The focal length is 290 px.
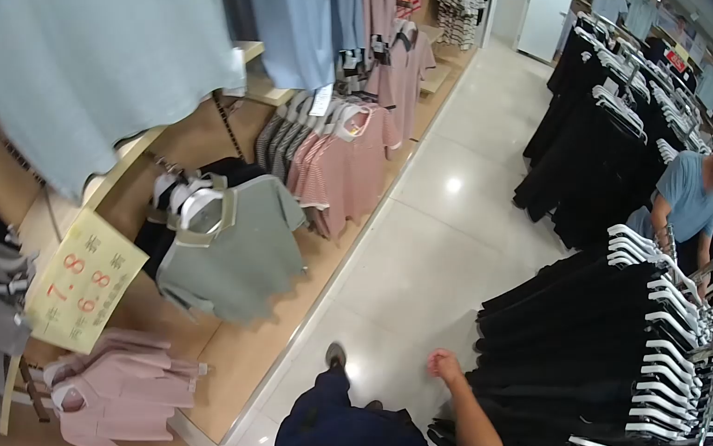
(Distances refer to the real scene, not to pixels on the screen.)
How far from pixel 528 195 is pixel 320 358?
181.9 cm

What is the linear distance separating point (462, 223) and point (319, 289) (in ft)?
3.52

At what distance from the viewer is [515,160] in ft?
6.86

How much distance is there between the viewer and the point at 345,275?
166.8 centimetres

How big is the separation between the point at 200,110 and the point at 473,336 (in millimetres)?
1709

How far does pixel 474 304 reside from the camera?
1585 millimetres

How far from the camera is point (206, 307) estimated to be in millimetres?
784

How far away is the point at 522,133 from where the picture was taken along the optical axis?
229.0 centimetres

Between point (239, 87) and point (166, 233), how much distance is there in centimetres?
44.9

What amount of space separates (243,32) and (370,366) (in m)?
1.61

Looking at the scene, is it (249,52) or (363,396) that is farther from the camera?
(363,396)

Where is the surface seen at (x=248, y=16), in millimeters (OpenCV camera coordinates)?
(-277, -549, 561)

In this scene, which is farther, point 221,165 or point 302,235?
point 302,235

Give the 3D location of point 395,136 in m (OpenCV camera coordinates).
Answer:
(0.197, -0.435, 1.382)

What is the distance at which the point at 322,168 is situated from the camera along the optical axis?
104.2 cm

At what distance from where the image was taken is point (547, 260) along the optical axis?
1.66m

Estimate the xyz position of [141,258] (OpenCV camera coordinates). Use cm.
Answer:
(-45.2, 7.1, 47.0)

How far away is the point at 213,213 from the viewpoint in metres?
0.64

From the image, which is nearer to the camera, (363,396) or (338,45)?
(338,45)

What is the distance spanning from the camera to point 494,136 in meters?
2.22

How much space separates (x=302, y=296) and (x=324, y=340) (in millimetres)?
279

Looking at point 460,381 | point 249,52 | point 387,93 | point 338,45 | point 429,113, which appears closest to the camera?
point 249,52

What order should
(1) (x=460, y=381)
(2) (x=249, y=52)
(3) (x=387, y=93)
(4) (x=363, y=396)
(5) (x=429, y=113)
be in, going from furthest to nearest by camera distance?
(5) (x=429, y=113)
(4) (x=363, y=396)
(3) (x=387, y=93)
(1) (x=460, y=381)
(2) (x=249, y=52)
